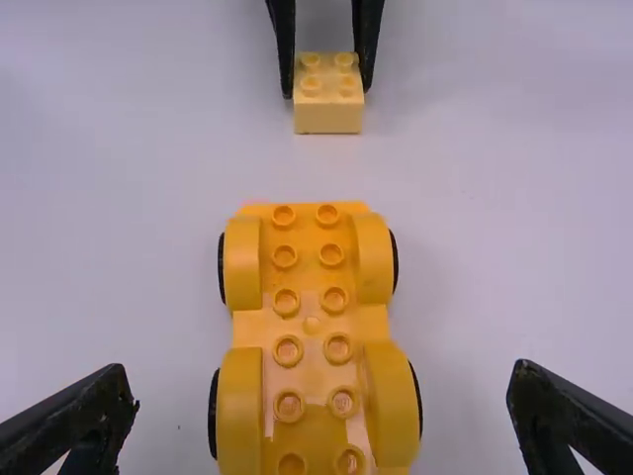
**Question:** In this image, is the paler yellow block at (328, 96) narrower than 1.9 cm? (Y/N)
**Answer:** N

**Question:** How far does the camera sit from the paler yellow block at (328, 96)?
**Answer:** 17.5 cm

